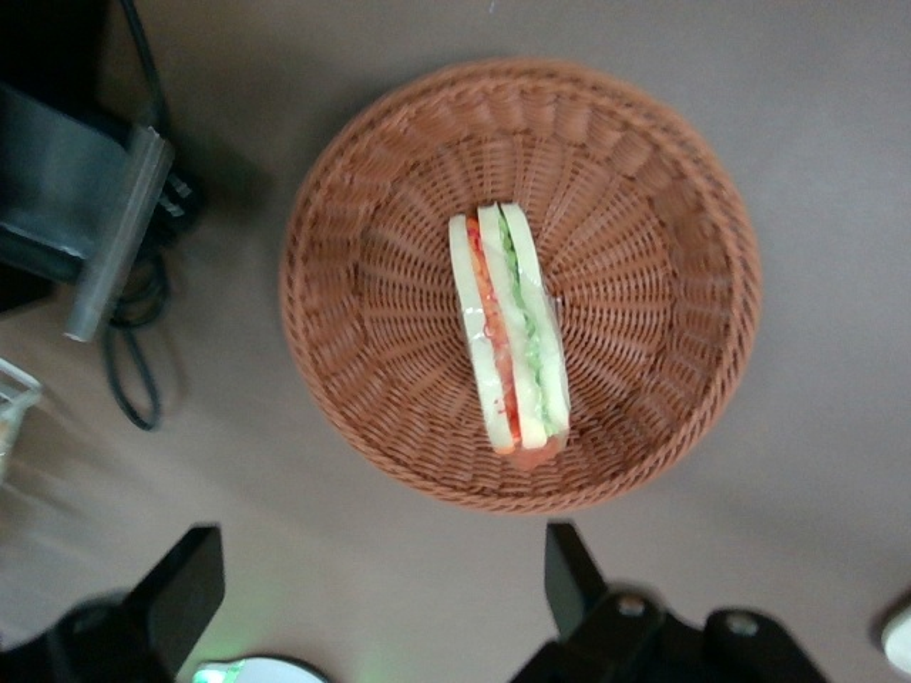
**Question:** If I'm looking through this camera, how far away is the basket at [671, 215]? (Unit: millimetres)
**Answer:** About 339 millimetres from the camera.

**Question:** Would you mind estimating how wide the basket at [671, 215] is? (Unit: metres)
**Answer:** 0.293 metres

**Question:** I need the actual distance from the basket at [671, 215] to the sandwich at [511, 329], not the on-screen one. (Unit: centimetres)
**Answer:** I'd say 12.5 centimetres.

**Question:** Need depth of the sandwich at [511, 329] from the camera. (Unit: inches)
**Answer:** Its depth is about 12.5 inches.

